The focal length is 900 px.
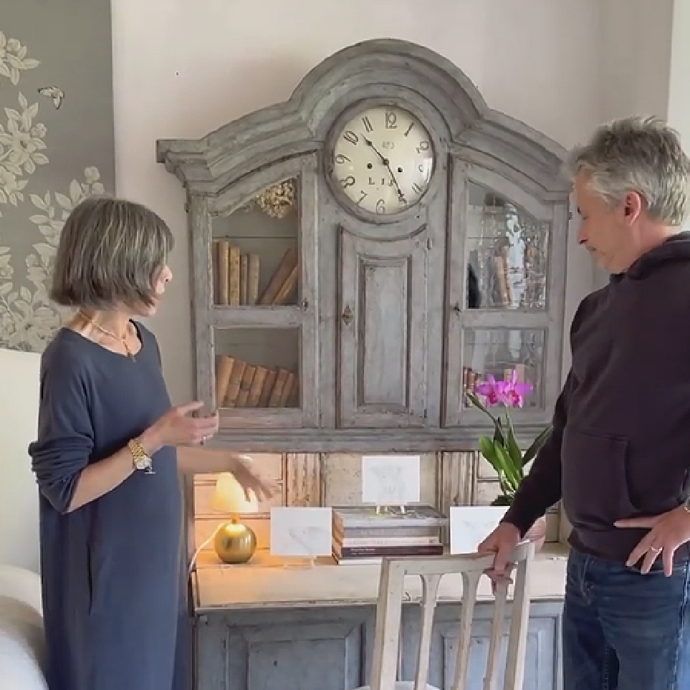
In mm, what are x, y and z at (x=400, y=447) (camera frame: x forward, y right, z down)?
(2350, 144, 268)

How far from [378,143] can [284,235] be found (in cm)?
33

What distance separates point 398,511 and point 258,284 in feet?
2.30

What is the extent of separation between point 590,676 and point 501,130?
1341mm

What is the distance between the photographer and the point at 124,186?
7.89ft

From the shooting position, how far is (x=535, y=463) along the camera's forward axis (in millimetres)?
1674

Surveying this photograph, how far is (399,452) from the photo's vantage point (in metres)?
2.37

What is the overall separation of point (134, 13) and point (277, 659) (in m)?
1.66

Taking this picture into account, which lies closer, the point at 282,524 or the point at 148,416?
the point at 148,416

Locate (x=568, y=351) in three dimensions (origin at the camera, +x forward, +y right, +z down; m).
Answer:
(2.55, 0.64, 0.02)

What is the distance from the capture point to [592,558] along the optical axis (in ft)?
4.71

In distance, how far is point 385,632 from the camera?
148cm

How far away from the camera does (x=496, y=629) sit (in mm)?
1585

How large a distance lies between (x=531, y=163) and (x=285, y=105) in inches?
25.5

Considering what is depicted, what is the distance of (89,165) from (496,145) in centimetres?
106

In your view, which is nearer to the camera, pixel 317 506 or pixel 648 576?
pixel 648 576

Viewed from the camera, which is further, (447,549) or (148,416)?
(447,549)

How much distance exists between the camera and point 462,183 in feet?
7.50

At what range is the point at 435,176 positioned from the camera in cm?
227

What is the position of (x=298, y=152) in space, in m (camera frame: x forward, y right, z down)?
(2.22, -0.12, -0.48)

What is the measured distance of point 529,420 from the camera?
240 centimetres
